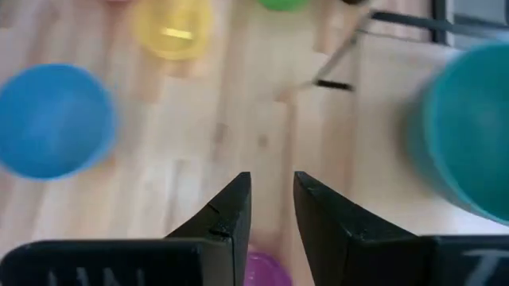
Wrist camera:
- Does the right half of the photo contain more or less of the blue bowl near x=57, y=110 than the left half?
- Less.
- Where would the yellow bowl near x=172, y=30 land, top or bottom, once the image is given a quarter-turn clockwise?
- Top.
